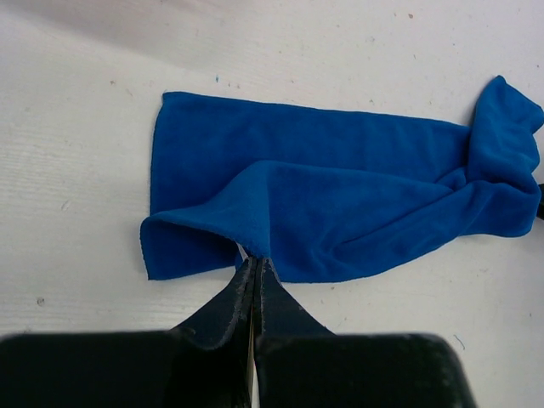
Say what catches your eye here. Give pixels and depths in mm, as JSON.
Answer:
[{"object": "blue towel", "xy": [340, 195], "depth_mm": 292}]

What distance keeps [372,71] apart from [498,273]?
11.15 inches

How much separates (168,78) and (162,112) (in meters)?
0.028

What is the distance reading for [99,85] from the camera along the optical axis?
0.230 m

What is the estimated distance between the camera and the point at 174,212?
0.754 ft

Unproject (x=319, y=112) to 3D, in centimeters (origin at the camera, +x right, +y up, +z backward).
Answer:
(3.8, 8.6, -30.3)

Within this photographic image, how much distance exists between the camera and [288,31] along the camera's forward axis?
29.9 centimetres

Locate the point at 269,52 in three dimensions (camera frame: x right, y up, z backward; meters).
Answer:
(-0.007, 0.136, -0.289)

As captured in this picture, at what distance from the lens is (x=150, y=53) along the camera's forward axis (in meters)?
0.247

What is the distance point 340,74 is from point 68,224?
0.264m

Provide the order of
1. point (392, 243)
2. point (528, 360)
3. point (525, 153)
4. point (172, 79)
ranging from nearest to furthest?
1. point (172, 79)
2. point (392, 243)
3. point (525, 153)
4. point (528, 360)

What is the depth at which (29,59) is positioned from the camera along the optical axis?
21.5 cm

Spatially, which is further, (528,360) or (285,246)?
(528,360)

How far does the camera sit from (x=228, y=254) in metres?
0.248

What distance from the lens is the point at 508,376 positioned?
0.389 meters

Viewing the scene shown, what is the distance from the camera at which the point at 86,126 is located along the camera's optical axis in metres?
0.225

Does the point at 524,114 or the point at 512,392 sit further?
the point at 524,114

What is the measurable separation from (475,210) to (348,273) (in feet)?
0.503
